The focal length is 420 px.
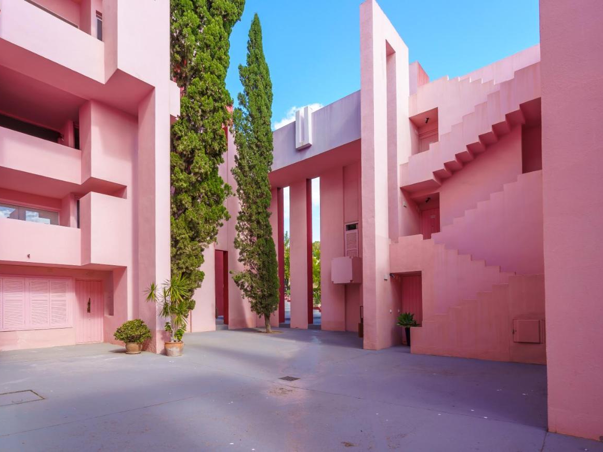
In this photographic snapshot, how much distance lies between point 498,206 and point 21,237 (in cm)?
1420

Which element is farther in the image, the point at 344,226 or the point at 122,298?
the point at 344,226

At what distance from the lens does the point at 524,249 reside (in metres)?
12.3

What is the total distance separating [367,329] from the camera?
13.7m

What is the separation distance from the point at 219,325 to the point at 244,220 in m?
5.78

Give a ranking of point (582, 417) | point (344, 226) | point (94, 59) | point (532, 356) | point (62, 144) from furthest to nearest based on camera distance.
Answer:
1. point (344, 226)
2. point (62, 144)
3. point (94, 59)
4. point (532, 356)
5. point (582, 417)

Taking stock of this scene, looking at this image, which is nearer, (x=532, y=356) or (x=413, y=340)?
(x=532, y=356)

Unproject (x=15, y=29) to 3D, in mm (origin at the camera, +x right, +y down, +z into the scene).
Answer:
(-7619, -5249, 11095)

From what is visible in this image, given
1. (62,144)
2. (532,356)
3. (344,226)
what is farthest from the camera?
(344,226)

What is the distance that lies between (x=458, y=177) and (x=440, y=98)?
3122 millimetres

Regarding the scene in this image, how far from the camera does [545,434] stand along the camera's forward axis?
5.46 metres

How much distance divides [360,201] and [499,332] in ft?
32.0

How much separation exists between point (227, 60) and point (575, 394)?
14231 millimetres

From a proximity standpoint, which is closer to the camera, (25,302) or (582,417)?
(582,417)

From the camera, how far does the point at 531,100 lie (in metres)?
12.4

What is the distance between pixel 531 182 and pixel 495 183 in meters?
2.13

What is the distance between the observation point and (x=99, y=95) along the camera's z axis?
13.7m

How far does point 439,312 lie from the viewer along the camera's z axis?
42.6ft

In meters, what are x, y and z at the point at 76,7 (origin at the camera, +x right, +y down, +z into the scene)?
(-8.19, -7.96, 15.15)

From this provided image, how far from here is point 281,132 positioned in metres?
20.8

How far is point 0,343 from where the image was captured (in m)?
12.7

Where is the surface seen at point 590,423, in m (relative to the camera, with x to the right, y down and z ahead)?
(3.53, 2.41, 5.23)

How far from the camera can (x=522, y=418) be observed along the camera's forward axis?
6.24 meters
